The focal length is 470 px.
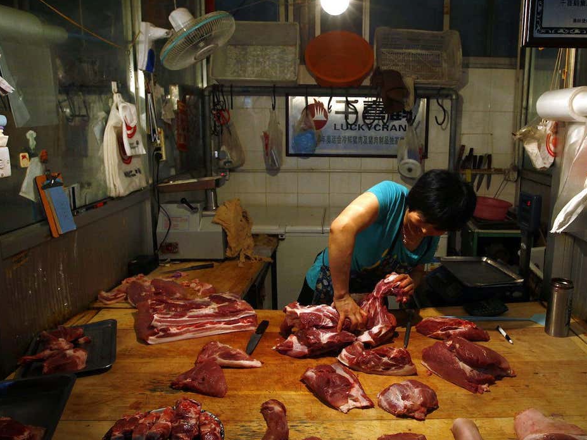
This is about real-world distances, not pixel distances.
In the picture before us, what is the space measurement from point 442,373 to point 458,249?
3.30 metres

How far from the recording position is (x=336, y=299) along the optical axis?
108 inches

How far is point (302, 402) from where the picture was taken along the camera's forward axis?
211cm

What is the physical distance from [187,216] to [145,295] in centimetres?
109

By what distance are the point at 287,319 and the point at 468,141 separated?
3.77 meters

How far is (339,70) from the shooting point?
488cm

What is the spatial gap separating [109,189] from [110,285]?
710 millimetres

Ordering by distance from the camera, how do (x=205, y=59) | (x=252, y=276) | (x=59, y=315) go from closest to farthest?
(x=59, y=315) < (x=252, y=276) < (x=205, y=59)

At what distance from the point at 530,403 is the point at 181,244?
10.0 feet

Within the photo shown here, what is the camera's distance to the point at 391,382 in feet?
7.36

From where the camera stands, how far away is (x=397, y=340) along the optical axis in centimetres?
264

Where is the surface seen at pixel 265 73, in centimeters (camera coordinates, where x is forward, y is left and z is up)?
(504, 29, 159)

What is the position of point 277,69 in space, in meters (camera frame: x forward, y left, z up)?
(5.03, 0.17, 1.64)

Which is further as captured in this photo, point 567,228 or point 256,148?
point 256,148

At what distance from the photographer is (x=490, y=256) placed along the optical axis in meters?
4.82

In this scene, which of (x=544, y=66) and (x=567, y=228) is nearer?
(x=567, y=228)

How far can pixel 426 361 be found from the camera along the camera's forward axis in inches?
93.0

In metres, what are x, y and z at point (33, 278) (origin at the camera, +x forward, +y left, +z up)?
(2.67, 1.40, -0.31)

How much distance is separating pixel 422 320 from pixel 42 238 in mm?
2236

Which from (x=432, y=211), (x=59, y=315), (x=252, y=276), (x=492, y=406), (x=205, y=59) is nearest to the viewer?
(x=492, y=406)

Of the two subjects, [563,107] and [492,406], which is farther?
[563,107]

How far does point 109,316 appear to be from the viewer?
10.2 feet

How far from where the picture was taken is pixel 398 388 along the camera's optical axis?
2.09 meters
